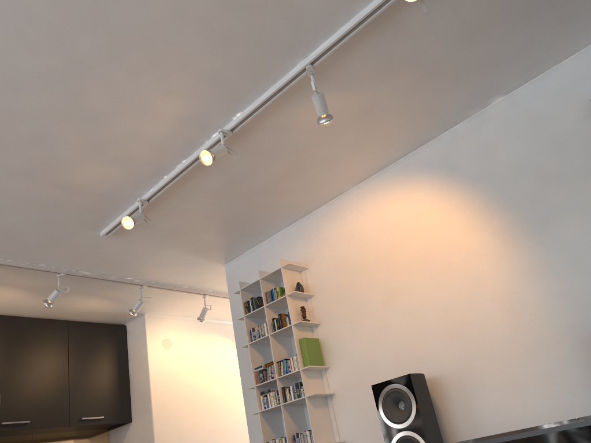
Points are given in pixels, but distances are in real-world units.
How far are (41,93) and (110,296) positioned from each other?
276cm

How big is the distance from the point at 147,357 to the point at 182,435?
2.87 ft

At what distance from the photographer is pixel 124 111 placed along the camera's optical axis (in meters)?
2.69

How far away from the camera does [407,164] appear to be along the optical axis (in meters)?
3.56

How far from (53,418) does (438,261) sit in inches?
149

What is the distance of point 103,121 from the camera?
2.72m

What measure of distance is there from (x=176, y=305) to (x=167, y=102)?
314 cm

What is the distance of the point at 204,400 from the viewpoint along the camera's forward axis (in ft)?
17.9

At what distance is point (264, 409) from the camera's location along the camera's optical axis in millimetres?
3645

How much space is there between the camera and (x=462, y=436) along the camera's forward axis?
2.87 m

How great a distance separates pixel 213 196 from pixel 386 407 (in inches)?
70.8

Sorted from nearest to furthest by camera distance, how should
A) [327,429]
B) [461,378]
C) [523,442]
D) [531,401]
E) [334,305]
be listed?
[523,442], [531,401], [461,378], [327,429], [334,305]

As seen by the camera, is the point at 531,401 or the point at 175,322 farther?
the point at 175,322

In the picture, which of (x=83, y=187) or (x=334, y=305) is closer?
(x=83, y=187)

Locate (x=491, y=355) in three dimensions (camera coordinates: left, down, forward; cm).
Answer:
(-112, 76, 287)

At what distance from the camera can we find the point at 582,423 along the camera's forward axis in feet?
7.64

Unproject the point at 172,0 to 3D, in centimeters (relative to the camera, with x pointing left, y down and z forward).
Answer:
(51, -90, 218)

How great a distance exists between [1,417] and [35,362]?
0.56 meters

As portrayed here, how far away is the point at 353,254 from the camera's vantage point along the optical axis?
12.1ft

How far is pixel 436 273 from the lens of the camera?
3.22 metres

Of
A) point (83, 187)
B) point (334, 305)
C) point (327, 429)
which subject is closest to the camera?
point (83, 187)

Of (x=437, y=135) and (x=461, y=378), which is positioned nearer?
(x=461, y=378)

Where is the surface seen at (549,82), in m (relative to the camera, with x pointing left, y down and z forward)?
(-1.46, -0.80, 3.03)
